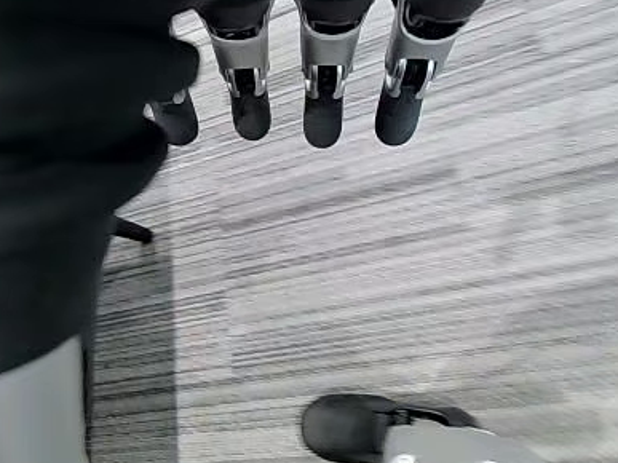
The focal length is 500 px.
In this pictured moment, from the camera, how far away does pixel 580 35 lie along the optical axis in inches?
22.09

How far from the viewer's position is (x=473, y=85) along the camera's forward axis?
0.590m

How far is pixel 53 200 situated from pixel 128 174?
0.011m

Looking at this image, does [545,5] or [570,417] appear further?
[545,5]

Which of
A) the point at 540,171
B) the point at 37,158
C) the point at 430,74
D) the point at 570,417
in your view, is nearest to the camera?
the point at 37,158

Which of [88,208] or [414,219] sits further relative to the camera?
[414,219]

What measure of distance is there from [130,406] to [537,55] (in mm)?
655

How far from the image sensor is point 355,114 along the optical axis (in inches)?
25.03

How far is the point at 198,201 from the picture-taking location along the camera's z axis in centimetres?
69.3

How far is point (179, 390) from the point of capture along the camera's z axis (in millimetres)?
639

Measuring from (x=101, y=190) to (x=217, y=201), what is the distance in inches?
24.81

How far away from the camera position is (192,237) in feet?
2.243

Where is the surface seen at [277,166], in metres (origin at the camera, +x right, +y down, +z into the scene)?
(-0.042, -0.085, 0.659)

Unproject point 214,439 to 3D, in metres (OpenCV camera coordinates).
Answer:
(-0.113, 0.247, 0.609)

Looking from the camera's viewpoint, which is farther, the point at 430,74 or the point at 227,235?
the point at 227,235

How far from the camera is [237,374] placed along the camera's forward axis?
2.024 feet

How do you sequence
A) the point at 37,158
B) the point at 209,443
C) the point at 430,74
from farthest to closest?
the point at 209,443 → the point at 430,74 → the point at 37,158

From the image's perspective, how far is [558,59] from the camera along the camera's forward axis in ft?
1.847

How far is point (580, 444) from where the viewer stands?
0.490 meters

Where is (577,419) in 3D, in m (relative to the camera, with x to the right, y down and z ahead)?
(0.249, 0.174, 0.494)

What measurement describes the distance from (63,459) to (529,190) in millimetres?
548

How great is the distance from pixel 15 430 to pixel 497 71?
0.614 metres

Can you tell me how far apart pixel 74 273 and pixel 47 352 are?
0.035 feet
